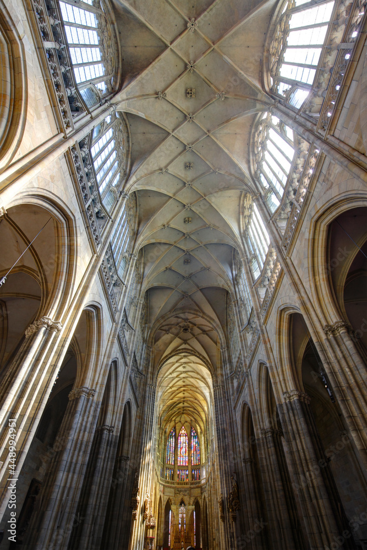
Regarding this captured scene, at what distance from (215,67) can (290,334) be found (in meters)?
12.1

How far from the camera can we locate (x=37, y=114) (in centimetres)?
721

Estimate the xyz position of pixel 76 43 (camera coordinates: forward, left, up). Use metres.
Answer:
(10.12, 3.52, 7.62)

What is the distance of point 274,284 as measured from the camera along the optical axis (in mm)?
11969

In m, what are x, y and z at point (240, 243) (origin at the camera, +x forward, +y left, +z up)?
(17.66, -3.29, 1.79)

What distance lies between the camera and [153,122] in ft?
50.2

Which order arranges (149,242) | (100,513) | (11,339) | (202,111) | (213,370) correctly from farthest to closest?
(213,370) → (149,242) → (202,111) → (11,339) → (100,513)

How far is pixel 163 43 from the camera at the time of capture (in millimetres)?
13320

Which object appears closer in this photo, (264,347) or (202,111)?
(264,347)

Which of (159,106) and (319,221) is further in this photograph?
(159,106)

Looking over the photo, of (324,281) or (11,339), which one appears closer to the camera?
(324,281)

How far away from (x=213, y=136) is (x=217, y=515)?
2782 centimetres

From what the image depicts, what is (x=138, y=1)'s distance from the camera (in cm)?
1236

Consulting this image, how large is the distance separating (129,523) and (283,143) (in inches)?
750

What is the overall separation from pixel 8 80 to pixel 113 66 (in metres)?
8.34

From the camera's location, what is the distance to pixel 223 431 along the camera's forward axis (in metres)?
19.8

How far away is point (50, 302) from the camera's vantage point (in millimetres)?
8219

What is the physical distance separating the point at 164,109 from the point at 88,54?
471cm

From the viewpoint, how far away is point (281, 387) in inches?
415

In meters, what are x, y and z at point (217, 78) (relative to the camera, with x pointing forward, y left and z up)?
(14.18, -1.55, 9.06)

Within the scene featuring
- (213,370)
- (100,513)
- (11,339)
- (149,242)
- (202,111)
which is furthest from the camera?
(213,370)

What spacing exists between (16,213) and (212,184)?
1155 centimetres

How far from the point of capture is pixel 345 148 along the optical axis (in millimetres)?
7230
